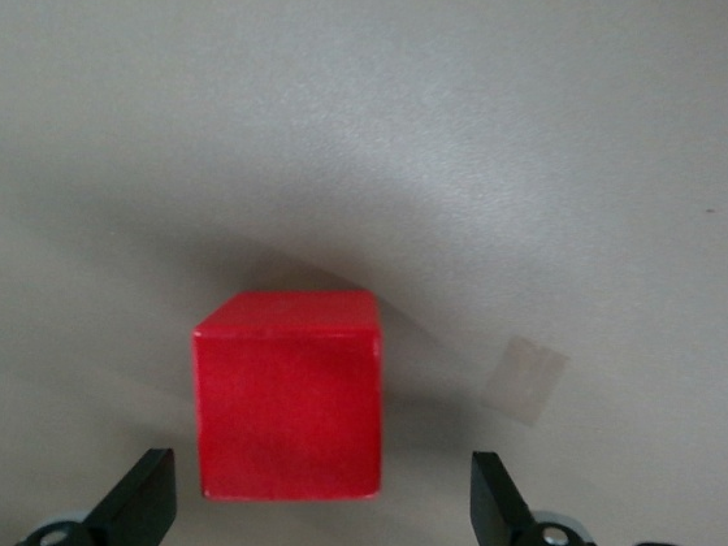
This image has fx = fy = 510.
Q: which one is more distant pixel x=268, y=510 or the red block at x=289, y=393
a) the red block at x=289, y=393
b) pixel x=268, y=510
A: b
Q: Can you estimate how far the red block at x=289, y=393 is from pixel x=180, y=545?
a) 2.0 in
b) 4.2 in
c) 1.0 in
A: b
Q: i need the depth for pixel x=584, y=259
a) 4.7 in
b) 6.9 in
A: b
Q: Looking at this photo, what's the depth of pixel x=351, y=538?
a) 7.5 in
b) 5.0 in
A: a
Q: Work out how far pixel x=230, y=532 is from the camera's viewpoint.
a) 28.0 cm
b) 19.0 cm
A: b
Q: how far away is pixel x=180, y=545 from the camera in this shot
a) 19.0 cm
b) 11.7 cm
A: a
